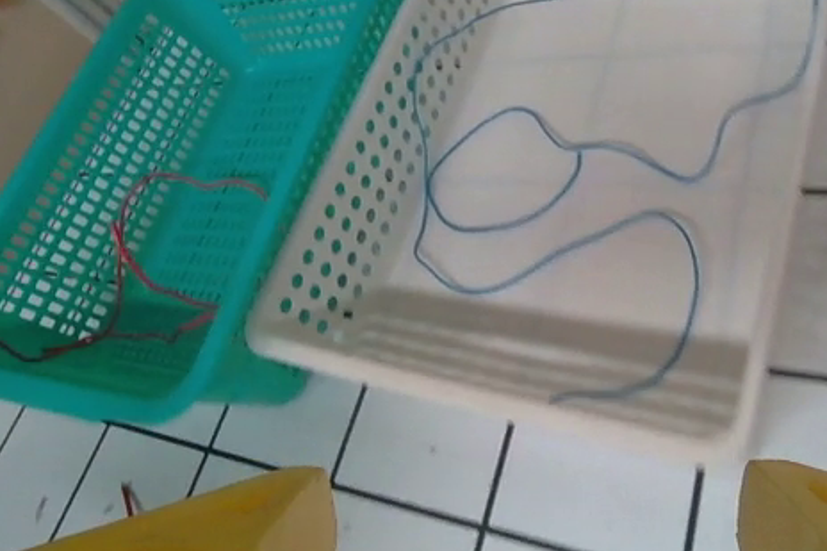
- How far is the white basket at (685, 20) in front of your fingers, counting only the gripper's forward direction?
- About 40.1cm
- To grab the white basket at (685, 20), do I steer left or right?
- Right
